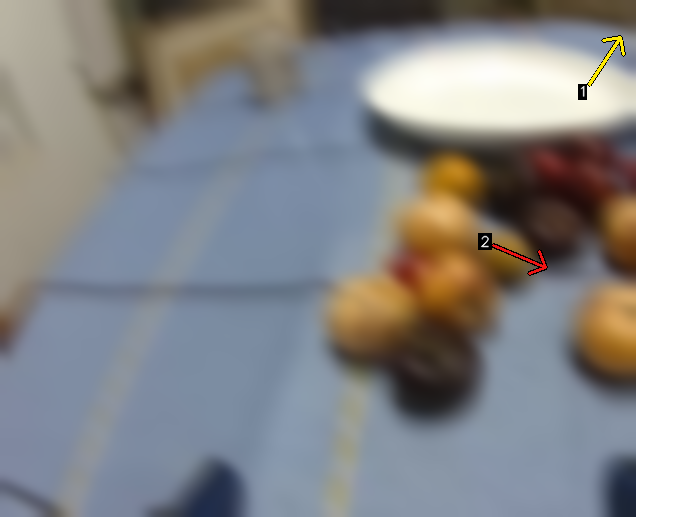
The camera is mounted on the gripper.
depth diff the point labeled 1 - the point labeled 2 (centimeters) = 29.2
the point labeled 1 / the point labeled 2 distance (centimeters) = 56.2
